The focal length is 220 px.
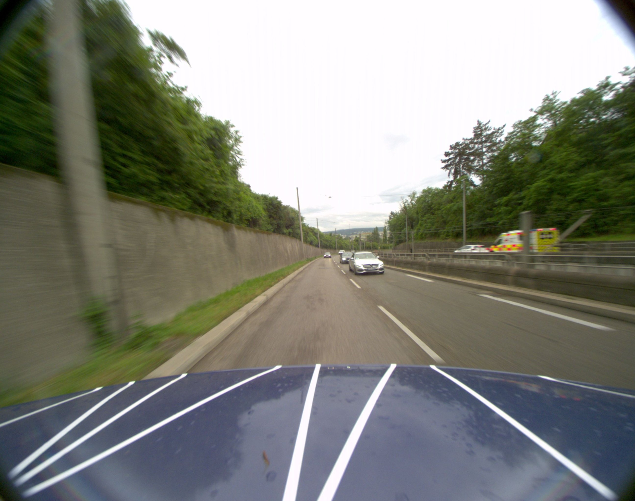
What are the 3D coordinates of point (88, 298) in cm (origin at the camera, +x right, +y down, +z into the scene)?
(-337, 66, 326)

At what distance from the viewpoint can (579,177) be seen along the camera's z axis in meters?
23.8

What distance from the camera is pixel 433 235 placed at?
5214 centimetres

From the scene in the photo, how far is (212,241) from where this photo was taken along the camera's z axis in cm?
734

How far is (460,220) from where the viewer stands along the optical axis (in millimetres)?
39449

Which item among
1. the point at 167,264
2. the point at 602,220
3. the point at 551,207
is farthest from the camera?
the point at 551,207

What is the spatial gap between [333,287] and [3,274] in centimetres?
844

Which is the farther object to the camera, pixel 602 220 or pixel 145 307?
pixel 602 220

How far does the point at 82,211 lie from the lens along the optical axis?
3251 mm

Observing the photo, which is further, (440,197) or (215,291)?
(440,197)

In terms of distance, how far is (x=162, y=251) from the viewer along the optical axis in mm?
4928

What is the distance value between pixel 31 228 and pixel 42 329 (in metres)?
1.24

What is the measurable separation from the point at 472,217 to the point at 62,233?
45099 millimetres

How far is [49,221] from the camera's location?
2955 mm

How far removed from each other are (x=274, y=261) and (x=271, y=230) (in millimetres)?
7202

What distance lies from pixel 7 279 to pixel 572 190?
1538 inches

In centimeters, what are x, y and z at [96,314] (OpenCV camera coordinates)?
(-327, 91, 328)

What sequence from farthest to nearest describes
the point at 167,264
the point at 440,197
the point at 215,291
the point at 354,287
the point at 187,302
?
the point at 440,197 > the point at 354,287 > the point at 215,291 > the point at 187,302 > the point at 167,264

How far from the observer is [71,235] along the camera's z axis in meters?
3.19

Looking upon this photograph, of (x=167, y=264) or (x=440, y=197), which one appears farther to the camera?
(x=440, y=197)

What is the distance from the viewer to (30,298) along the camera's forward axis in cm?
264

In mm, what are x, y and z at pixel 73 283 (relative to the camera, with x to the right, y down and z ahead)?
(-3515, 440, 3193)

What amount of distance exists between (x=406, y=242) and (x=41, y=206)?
7350 cm
